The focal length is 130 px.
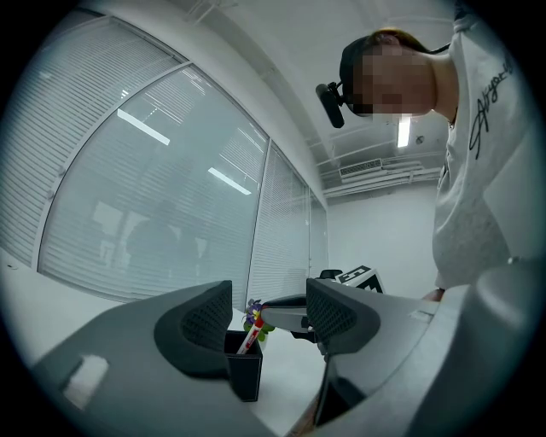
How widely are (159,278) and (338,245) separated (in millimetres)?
2945

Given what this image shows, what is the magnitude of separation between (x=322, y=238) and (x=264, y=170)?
1.827 m

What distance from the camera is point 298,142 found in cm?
203.6

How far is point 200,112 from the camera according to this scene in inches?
25.77

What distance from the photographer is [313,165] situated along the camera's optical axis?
2.565m

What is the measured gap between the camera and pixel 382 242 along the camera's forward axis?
2.169m

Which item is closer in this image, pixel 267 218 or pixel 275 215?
pixel 267 218

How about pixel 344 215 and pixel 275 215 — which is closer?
pixel 275 215

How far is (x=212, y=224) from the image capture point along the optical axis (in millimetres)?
681

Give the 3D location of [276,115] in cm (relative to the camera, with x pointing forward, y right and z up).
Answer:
(154.0, 5.1, 144.5)

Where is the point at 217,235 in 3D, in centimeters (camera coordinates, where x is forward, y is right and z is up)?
(70.1, -31.6, -10.5)

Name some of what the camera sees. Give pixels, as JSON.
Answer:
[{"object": "holder", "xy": [242, 364]}, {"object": "red-and-white pen", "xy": [248, 335]}]

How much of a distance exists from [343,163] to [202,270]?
3.347 meters

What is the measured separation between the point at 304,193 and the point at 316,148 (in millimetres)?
1384

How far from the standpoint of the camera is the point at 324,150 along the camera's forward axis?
252.0cm

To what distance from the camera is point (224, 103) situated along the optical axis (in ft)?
2.723

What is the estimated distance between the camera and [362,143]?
2.140 m

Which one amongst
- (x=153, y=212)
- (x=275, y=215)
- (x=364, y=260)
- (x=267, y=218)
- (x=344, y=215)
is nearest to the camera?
(x=153, y=212)
